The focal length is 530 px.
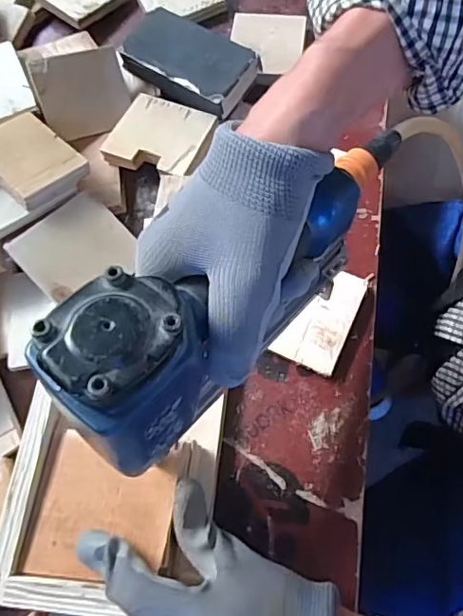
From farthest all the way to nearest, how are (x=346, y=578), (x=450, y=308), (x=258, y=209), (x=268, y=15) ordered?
(x=268, y=15) → (x=450, y=308) → (x=346, y=578) → (x=258, y=209)

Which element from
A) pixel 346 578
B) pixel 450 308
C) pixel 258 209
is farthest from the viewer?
pixel 450 308

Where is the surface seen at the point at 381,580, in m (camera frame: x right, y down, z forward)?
(0.145, 0.247, 0.528)

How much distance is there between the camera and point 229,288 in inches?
9.87

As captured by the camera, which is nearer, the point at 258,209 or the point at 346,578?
the point at 258,209

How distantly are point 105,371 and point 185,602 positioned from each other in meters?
0.174

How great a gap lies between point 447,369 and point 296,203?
0.296 metres

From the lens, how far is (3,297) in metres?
0.505

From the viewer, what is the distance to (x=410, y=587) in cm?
51.0

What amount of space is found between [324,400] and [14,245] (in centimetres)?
29.5

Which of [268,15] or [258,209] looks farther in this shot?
[268,15]

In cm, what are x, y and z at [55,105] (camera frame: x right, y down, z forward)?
(-17.0, -20.5, 51.6)

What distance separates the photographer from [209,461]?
43.7cm

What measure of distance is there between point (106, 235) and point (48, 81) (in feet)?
0.533

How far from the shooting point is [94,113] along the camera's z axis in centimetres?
53.5

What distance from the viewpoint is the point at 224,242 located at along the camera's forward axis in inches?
9.79

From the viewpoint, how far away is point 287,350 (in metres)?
0.456

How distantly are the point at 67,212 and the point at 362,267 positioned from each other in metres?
0.277

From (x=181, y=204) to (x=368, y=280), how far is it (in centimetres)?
25.4

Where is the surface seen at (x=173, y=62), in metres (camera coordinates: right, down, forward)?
(-0.058, -0.255, 0.516)

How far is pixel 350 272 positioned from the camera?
1.559 ft

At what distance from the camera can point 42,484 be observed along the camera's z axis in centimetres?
38.6
